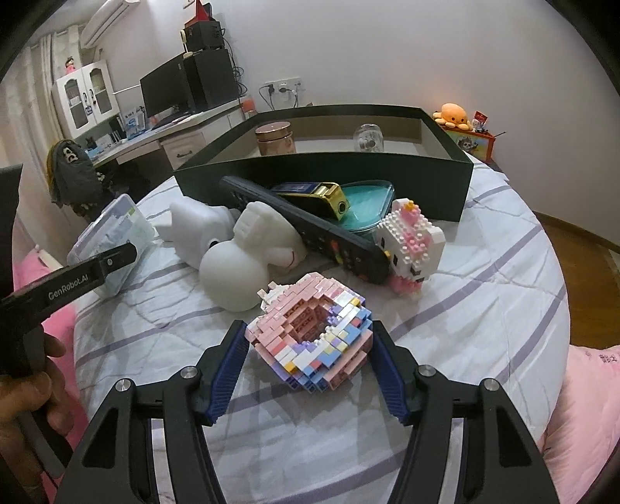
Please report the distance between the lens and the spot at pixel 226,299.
0.134 m.
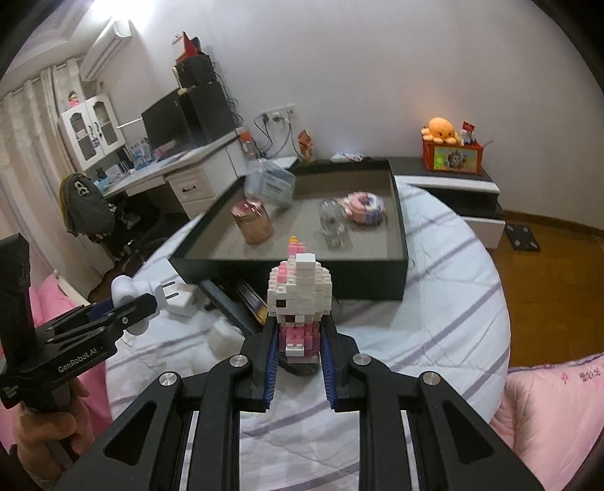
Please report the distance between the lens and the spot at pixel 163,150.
1.623 m.
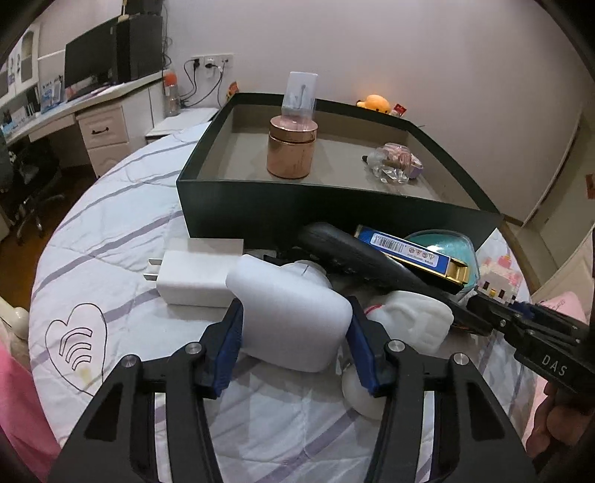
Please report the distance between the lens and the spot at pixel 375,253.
0.111 m.
